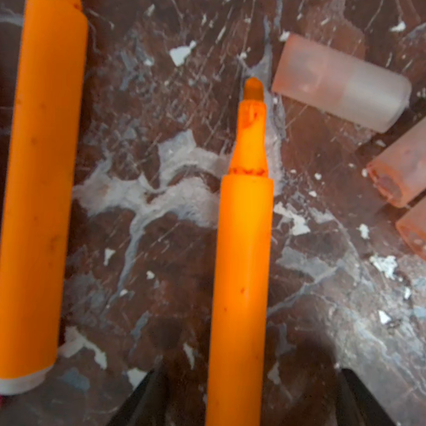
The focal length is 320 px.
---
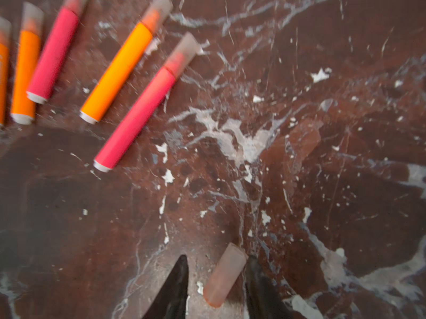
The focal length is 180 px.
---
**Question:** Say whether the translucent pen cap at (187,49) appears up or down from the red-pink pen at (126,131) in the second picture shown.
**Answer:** Up

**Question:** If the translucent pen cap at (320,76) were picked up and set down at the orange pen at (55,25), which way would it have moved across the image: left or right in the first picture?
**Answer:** Left

